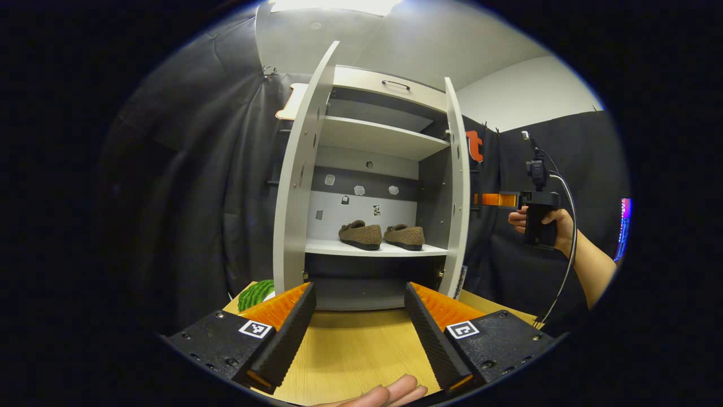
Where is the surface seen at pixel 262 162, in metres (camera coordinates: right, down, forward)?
(-0.456, -0.234, 0.735)

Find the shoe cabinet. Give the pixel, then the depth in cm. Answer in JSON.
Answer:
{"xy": [375, 138], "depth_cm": 62.2}

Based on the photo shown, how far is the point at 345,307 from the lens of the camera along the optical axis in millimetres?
459

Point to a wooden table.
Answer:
[351, 351]

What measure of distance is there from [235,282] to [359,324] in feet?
1.93

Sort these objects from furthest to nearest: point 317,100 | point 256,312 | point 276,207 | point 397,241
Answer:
point 397,241 > point 317,100 > point 276,207 > point 256,312

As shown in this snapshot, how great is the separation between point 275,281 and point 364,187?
0.61m

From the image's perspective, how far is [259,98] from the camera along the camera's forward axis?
0.71 meters

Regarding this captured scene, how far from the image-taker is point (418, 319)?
9.5 centimetres

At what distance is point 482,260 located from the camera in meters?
0.83

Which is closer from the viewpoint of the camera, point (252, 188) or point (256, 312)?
point (256, 312)

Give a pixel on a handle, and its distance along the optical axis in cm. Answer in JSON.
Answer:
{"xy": [395, 85], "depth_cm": 53.5}

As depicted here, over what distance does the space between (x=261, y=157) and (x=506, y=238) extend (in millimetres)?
1475

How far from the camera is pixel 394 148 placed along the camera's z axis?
0.70 m

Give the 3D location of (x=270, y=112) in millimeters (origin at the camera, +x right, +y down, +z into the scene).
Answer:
(-463, -554, 731)

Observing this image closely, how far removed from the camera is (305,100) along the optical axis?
22.1 cm

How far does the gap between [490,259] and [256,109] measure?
5.341ft

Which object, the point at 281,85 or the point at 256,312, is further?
the point at 281,85

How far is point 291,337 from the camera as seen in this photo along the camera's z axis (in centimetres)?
7.1

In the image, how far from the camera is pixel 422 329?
0.274 ft
